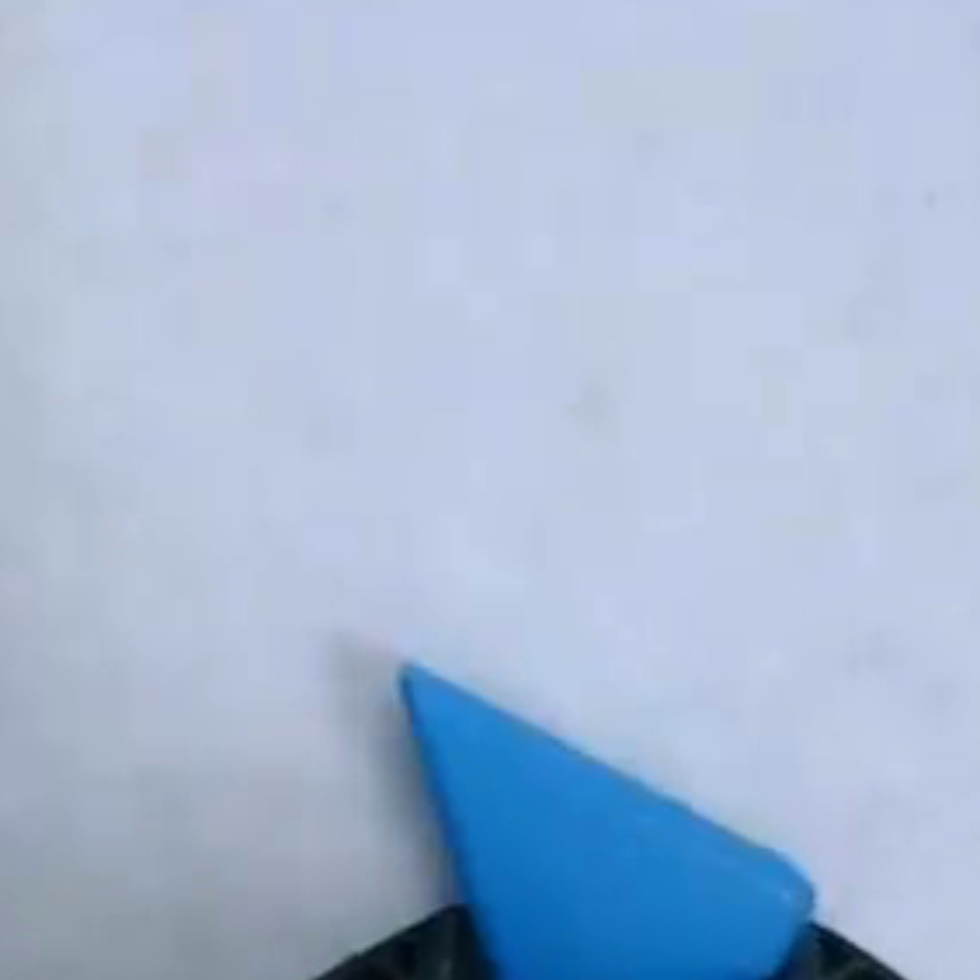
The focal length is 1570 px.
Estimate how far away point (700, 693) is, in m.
0.11
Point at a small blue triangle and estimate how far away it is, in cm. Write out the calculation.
Position in the image: (637, 926)
Edges: (496, 968), (802, 875)
Apparent span = √((802 - 496)² + (968 - 875)²) = 320 px
Physical span ≈ 2.3 cm
Depth = focal length · physical span / apparent span = 1570 · 2.3 / 320 = 11.3 cm
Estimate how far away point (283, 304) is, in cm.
10.6
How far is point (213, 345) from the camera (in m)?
0.11
